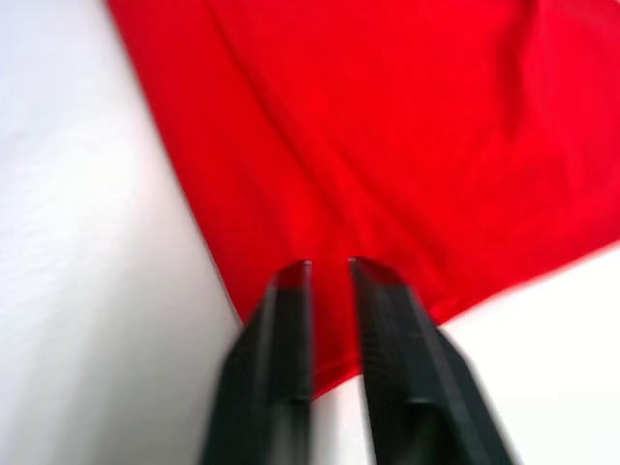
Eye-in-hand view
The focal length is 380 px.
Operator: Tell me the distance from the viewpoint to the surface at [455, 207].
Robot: 132 millimetres
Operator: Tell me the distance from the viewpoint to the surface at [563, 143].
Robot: 147 millimetres
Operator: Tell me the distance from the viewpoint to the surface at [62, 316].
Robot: 105 millimetres
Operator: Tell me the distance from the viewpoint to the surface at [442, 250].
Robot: 124 millimetres
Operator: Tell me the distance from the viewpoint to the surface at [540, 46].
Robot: 165 millimetres
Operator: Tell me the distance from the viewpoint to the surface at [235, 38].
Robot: 151 millimetres
